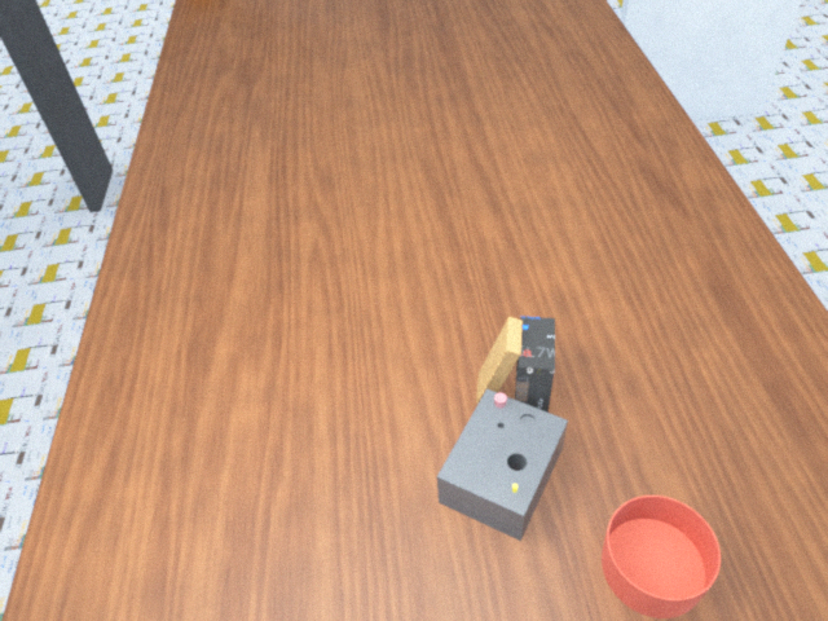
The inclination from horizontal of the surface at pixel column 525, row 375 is 90°.
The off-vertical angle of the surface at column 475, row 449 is 90°.
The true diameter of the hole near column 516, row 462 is 0.8 in.
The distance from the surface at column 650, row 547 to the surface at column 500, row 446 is 7.0 in.
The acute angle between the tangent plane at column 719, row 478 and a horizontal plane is 0°.
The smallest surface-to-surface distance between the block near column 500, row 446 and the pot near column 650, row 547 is 2.9 in.
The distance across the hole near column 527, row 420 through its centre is 0.7 in.
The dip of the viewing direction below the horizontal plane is 47°.
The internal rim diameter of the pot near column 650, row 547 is 3.9 in.
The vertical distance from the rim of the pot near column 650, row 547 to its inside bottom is 1.8 in.
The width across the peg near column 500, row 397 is 0.5 in.
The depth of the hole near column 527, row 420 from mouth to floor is 0.2 in.
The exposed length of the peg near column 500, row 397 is 0.4 in.
